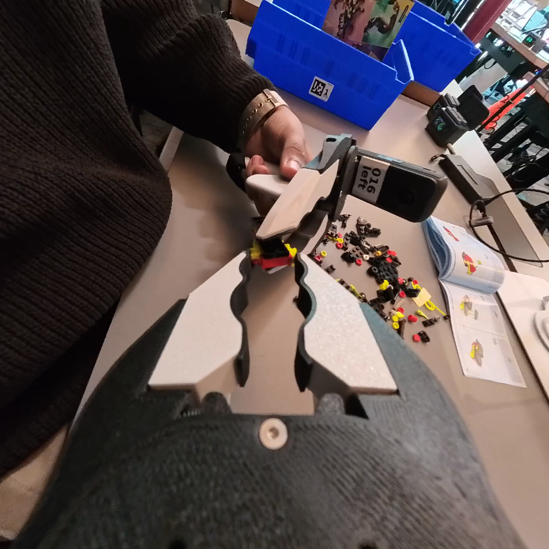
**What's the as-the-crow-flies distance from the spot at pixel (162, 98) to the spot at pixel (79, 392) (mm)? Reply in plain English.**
As the crow flies, the spot at pixel (162, 98) to the spot at pixel (79, 392) is 292 millimetres.

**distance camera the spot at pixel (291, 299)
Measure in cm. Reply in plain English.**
The distance from the camera to the spot at pixel (291, 299) is 25.4 centimetres.

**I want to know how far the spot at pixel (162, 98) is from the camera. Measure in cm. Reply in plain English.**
The estimated depth of the spot at pixel (162, 98) from the camera is 24.9 centimetres.

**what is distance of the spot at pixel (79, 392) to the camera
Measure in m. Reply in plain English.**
Measured from the camera, the spot at pixel (79, 392) is 0.179 metres away.

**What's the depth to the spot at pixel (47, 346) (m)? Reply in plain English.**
The spot at pixel (47, 346) appears at a camera distance of 0.148 metres.

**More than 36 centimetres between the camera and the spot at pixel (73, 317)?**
No

